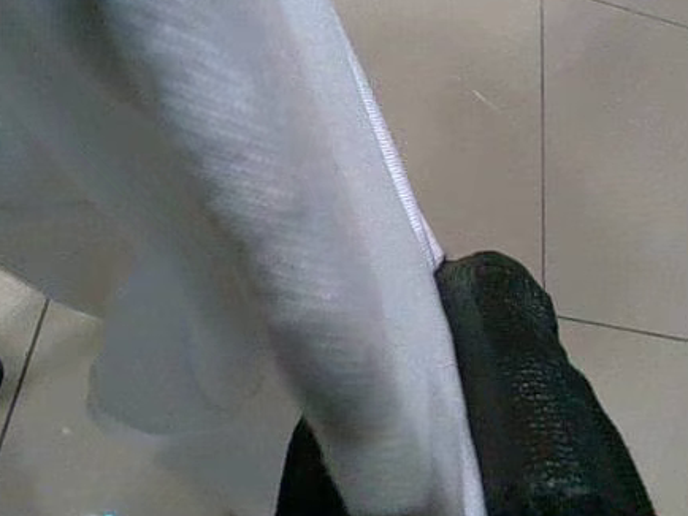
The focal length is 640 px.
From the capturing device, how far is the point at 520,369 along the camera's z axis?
0.210ft

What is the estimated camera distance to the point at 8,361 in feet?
2.155

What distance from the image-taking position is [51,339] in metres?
0.667

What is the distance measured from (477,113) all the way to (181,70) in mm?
821

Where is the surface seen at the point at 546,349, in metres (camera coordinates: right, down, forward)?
(0.021, 0.010, 0.067)

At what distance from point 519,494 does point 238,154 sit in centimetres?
4.9

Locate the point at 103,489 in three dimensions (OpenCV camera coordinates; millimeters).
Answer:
(-228, 221, 635)

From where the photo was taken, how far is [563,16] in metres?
0.939

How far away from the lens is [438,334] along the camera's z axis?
0.070 m

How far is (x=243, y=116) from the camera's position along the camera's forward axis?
0.078 m

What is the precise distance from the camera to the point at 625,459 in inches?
2.41

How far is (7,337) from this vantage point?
0.661 m

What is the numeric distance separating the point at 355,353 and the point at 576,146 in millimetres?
880

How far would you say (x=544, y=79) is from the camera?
0.893 m

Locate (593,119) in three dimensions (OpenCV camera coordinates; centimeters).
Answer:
(35.8, -19.9, 88.8)
